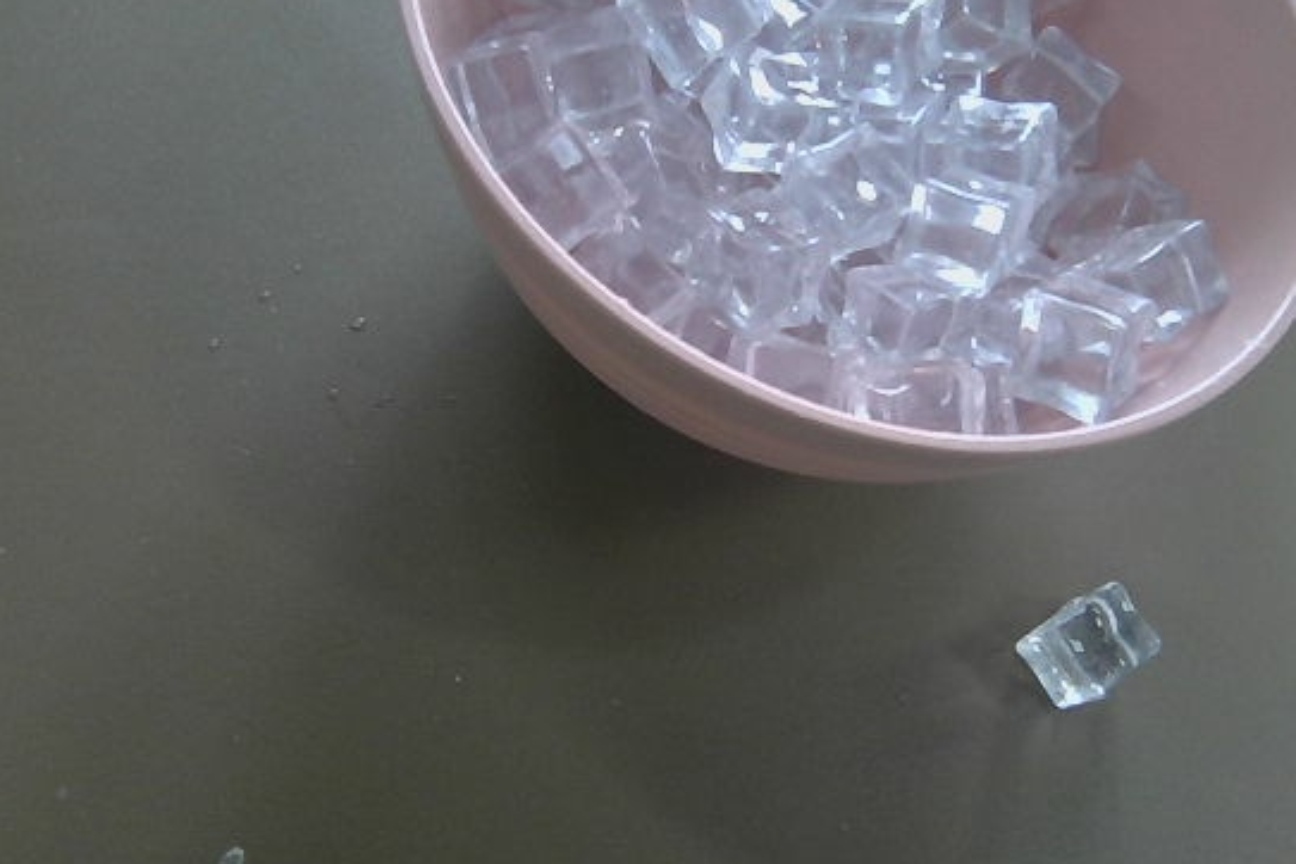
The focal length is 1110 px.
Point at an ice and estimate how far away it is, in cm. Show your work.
Pixel: (1094, 638)
Edges: (1061, 606), (1116, 684)
Size in the image = √((1116 - 1061)² + (684 - 606)²) = 95 px
Physical size ≈ 2.5 cm
Depth = focal length × physical size / size in the image = 1110 × 2.5 / 95 = 29.2 cm
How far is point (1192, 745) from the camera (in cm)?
29.3
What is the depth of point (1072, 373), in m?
0.247
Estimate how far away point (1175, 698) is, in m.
0.297
